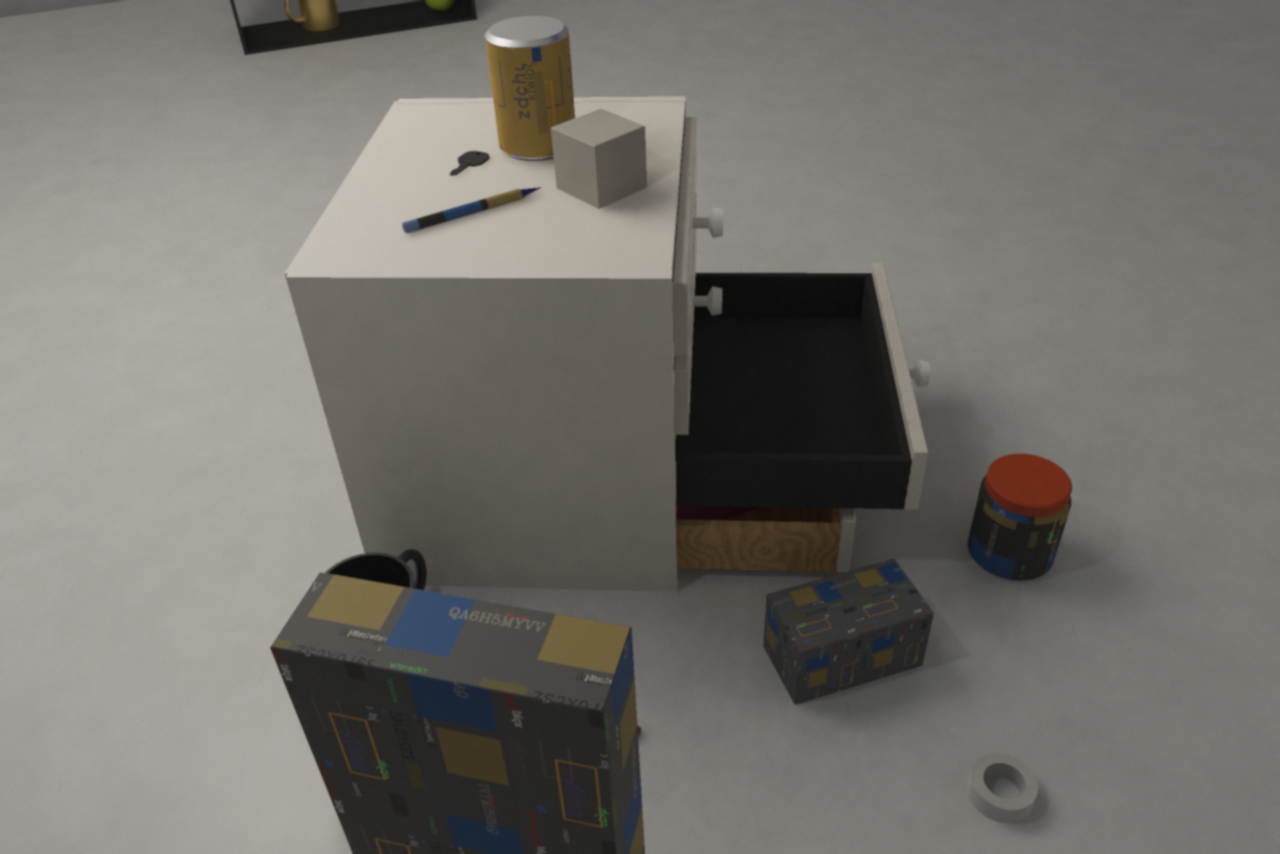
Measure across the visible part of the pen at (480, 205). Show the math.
True size ≈ 12.7 cm
Opposite edges: (403, 228), (541, 187)
Size in the image = sqrt((541 - 403)^2 + (228 - 187)^2) = 144 px
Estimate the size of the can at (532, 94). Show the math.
True size ≈ 12.5 cm
Opposite edges: (524, 16), (540, 160)
Size in the image = sqrt((540 - 524)^2 + (160 - 16)^2) = 145 px
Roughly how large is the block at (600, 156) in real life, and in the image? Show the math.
True size ≈ 8.4 cm
Opposite edges: (596, 110), (605, 205)
Size in the image = sqrt((605 - 596)^2 + (205 - 110)^2) = 95 px
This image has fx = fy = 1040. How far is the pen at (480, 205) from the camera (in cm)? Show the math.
Depth = focal length * true size / size in the image = 1040 * 12.7 / 144 = 91.7 cm
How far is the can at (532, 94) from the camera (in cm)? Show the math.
Depth = focal length * true size / size in the image = 1040 * 12.5 / 145 = 89.7 cm
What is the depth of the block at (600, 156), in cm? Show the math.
Depth = focal length * true size / size in the image = 1040 * 8.4 / 95 = 92.0 cm
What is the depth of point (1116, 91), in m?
1.93
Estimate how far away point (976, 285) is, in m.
1.42
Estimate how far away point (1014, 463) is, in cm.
98.2
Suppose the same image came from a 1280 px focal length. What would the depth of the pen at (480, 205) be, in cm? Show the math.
Depth = focal length * true size / size in the image = 1280 * 12.7 / 144 = 112.9 cm
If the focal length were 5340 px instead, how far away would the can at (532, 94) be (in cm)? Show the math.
Depth = focal length * true size / size in the image = 5340 * 12.5 / 145 = 460.3 cm
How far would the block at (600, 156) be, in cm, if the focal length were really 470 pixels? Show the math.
Depth = focal length * true size / size in the image = 470 * 8.4 / 95 = 41.6 cm
